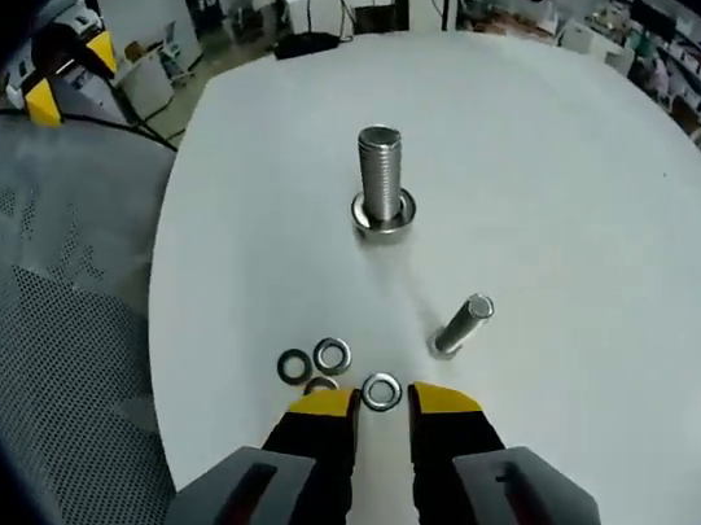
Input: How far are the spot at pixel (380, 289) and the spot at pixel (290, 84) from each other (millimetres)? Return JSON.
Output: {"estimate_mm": 299}
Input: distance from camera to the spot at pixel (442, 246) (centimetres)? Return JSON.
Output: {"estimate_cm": 15.6}
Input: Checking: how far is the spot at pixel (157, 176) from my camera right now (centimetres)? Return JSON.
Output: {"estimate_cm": 24.1}
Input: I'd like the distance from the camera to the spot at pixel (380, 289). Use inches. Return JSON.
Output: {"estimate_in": 5.8}
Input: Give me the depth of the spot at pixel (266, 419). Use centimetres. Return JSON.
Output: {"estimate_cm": 12.1}
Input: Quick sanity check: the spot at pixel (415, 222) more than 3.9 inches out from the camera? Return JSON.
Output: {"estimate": true}
